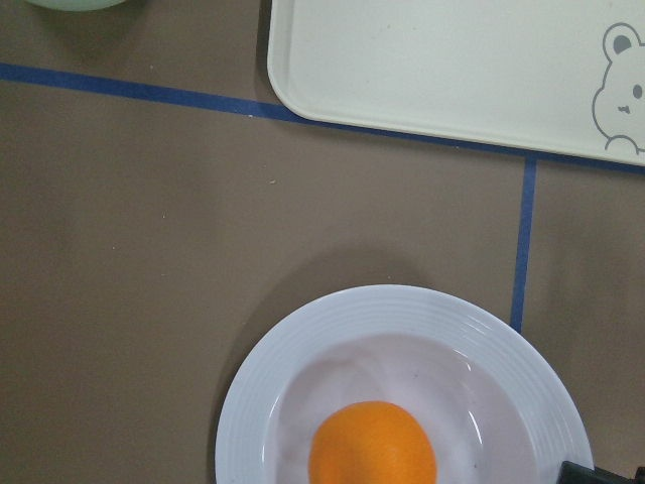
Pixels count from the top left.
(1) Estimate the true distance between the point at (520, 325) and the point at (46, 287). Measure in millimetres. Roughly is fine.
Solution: Best guess: 330 mm.
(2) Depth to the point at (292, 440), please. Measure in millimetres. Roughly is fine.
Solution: It's roughly 309 mm from the lens.
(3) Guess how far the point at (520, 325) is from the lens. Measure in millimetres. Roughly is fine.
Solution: 354 mm from the camera.
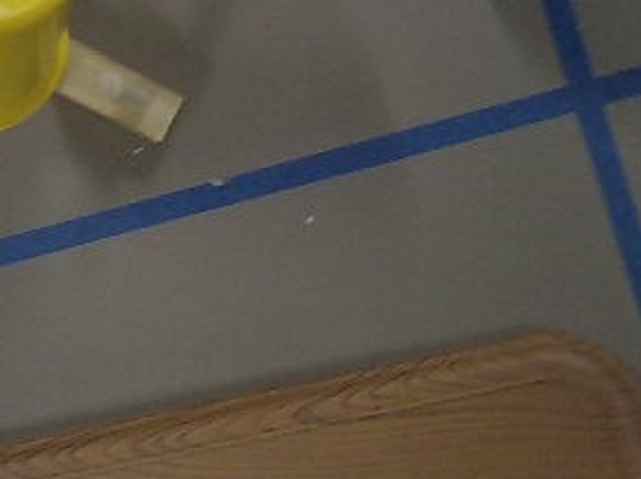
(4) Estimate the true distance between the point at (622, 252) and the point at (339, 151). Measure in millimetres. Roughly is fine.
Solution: Best guess: 106 mm.
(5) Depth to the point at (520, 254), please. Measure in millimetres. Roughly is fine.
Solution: It's roughly 368 mm from the lens.
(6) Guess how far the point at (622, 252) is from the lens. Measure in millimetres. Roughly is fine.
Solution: 366 mm from the camera.
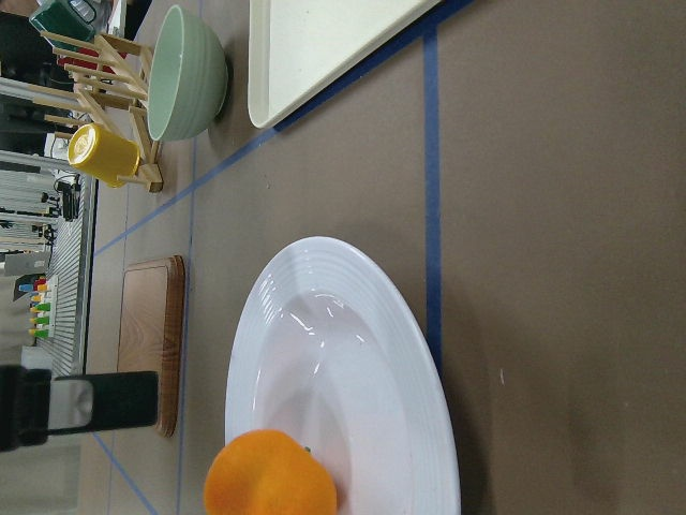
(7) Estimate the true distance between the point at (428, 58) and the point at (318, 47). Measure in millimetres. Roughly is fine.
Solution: Best guess: 119 mm.
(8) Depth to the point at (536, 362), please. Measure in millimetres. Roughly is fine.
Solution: It's roughly 192 mm from the lens.
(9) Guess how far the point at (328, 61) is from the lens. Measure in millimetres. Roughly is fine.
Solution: 337 mm from the camera.
